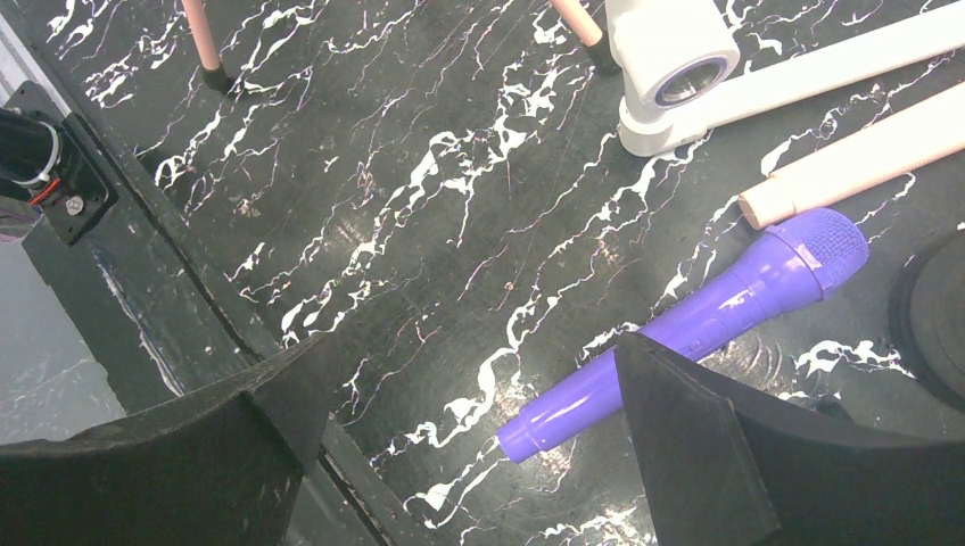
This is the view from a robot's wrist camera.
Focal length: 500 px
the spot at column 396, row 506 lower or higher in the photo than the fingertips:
Lower.
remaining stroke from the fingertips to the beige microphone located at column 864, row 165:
0.140 m.
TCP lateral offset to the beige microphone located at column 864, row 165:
Right 0.218 m.
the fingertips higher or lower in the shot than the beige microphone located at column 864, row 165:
Lower.
